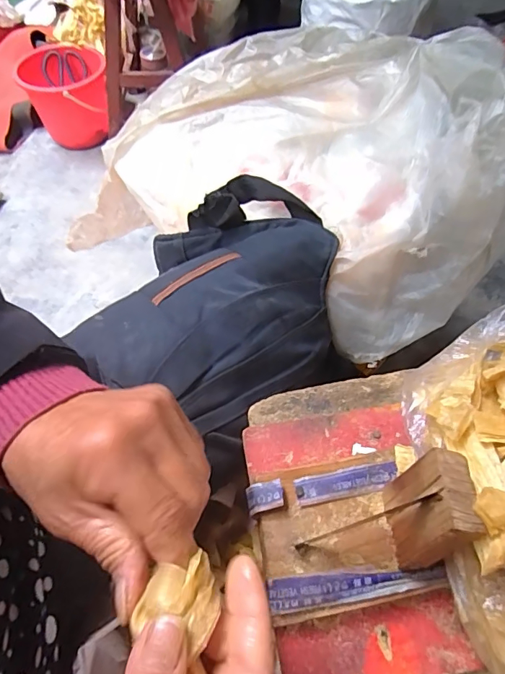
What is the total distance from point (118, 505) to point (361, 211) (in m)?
0.410

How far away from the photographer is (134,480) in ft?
0.643

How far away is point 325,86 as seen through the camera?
57.2 cm

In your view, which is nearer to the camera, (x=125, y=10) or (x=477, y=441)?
(x=477, y=441)

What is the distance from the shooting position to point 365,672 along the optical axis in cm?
26.4

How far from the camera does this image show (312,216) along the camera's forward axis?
20.01 inches

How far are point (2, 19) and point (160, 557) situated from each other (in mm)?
1913

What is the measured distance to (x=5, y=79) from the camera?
57.98 inches

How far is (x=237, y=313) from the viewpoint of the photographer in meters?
0.408

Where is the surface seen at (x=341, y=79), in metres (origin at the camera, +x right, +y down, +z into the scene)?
(0.112, -0.323, 0.570)

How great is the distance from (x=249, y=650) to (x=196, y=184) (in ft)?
1.597

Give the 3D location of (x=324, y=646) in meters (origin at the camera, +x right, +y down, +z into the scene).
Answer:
(0.043, 0.184, 0.270)

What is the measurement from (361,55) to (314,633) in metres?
0.618

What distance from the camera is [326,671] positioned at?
26.3 cm

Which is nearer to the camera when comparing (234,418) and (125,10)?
(234,418)

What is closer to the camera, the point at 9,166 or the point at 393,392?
the point at 393,392

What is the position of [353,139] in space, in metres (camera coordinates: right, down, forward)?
(0.118, -0.230, 0.529)

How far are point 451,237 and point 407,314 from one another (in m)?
0.100

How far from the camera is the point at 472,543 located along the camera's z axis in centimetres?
23.1

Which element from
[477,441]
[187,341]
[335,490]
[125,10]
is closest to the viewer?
[477,441]

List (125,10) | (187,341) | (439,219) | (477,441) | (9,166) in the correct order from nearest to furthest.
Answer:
(477,441) < (187,341) < (439,219) < (125,10) < (9,166)

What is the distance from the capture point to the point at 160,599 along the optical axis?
18.8 centimetres

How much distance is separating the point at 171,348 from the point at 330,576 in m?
0.212
